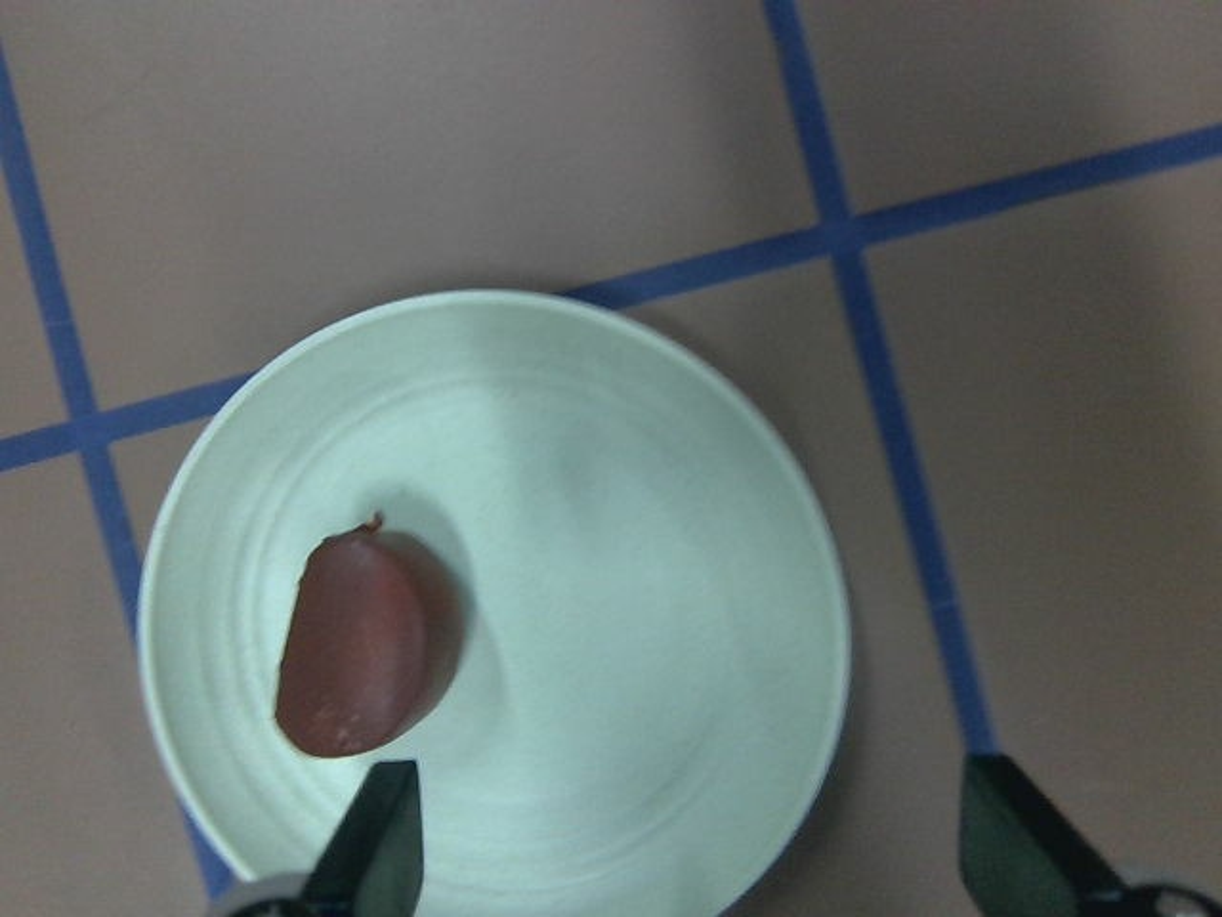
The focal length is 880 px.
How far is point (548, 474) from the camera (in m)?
0.267
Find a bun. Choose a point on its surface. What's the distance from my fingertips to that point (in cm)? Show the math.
Where the fingertips would meet: pixel (684, 779), depth ~ 16.0 cm
Bun: pixel (354, 644), depth ~ 23.2 cm
Ahead = object depth - fingertip depth = 23.2 - 16.0 = 7.2 cm
Right of the fingertips ~ -8.2 cm
Down from the fingertips ~ -0.9 cm
Straight-line distance = sqrt(ahead**2 + right**2 + down**2) = sqrt(7.2**2 + (-8.2)**2 + (-0.9)**2) = 10.9 cm
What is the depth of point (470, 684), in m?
0.271
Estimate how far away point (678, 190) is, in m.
0.267
